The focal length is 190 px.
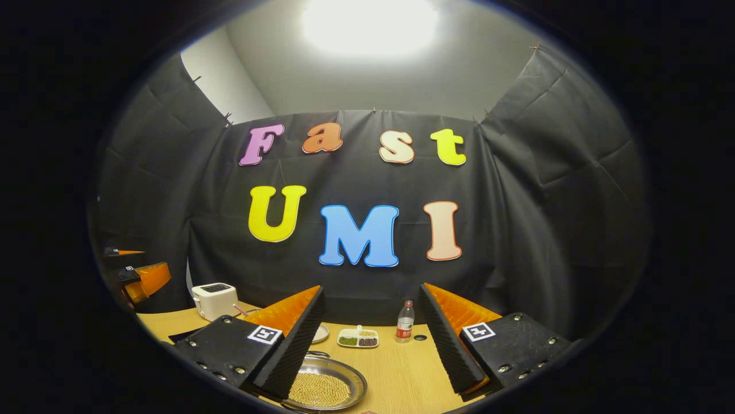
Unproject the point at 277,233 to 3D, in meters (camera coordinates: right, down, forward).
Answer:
(-0.447, 0.123, 0.811)

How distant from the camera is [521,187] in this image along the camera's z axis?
2.177ft

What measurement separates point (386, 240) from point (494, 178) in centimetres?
68.5

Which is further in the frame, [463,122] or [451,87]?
[451,87]

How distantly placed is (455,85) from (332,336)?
2.93m

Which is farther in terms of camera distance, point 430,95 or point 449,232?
point 430,95

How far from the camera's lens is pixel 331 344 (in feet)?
1.70

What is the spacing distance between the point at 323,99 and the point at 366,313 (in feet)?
9.35

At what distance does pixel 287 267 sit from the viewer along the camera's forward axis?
78.0 centimetres

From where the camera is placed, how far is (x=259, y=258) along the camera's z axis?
78.9 cm

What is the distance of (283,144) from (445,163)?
0.93 meters

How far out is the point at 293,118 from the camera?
3.249 ft

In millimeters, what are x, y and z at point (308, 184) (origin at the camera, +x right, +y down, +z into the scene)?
(-300, -149, 872)

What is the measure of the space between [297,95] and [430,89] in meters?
1.85

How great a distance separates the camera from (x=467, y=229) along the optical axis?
0.79 meters

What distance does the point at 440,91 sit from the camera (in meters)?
1.81

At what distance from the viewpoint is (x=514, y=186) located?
27.49 inches

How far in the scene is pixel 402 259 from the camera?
2.541ft

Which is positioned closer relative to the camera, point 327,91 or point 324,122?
point 324,122

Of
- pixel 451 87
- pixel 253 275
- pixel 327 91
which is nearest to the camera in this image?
pixel 253 275

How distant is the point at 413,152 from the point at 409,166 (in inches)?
4.29

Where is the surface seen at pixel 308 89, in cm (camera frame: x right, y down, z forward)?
(-84.1, -192.7, 193.0)

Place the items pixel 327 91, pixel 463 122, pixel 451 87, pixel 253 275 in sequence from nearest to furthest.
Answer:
pixel 253 275 < pixel 463 122 < pixel 451 87 < pixel 327 91
